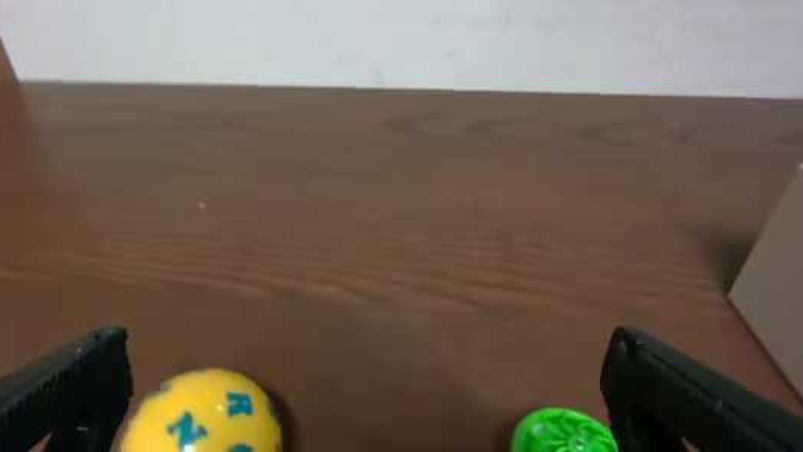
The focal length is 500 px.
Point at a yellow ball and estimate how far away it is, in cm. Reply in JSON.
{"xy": [208, 414], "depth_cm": 19.4}
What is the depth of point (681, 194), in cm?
41.5
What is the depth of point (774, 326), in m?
0.277
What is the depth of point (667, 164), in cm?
45.6
